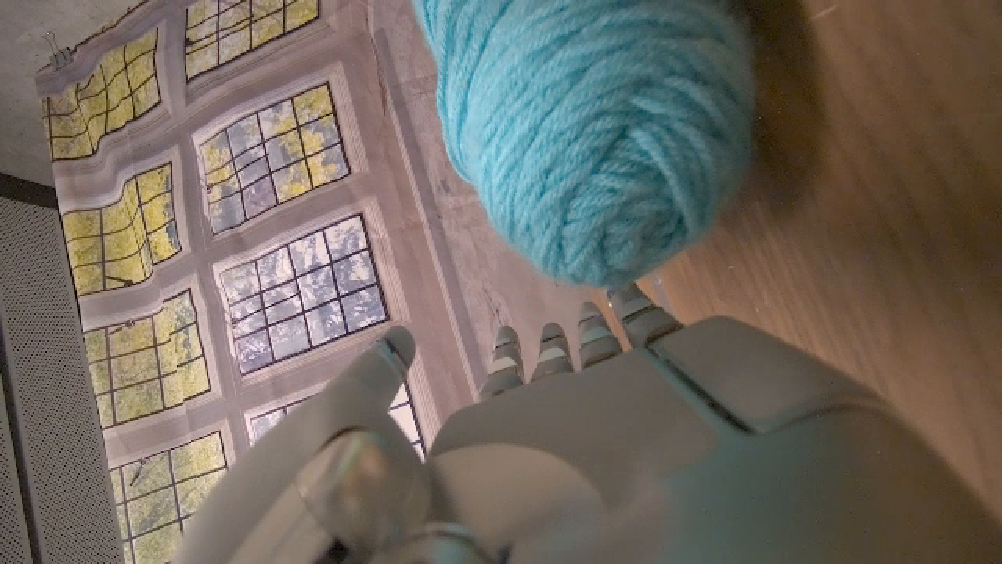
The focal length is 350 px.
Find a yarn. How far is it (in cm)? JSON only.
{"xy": [597, 88], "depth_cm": 10.3}
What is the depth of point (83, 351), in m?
0.61
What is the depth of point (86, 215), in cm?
68.3
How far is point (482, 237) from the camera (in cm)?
54.9
